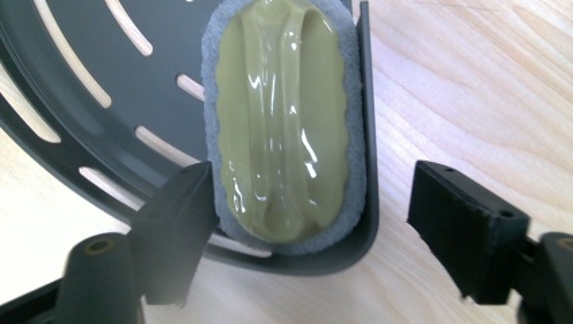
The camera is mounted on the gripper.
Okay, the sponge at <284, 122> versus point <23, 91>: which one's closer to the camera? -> The sponge at <284, 122>
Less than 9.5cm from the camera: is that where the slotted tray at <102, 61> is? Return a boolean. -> False
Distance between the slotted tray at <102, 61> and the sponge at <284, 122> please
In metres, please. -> 0.13m
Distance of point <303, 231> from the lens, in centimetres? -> 13cm
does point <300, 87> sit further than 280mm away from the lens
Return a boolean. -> False
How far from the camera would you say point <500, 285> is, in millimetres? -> 70mm
